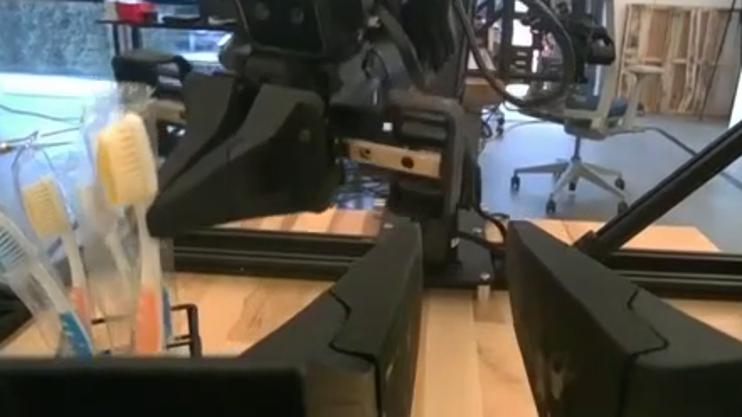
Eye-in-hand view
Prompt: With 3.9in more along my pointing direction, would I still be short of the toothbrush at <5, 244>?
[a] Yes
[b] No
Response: a

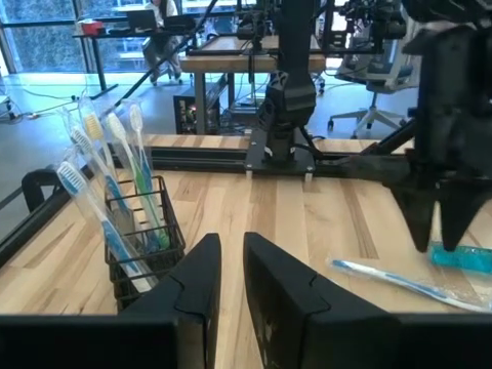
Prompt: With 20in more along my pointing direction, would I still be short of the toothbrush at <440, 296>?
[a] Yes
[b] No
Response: b

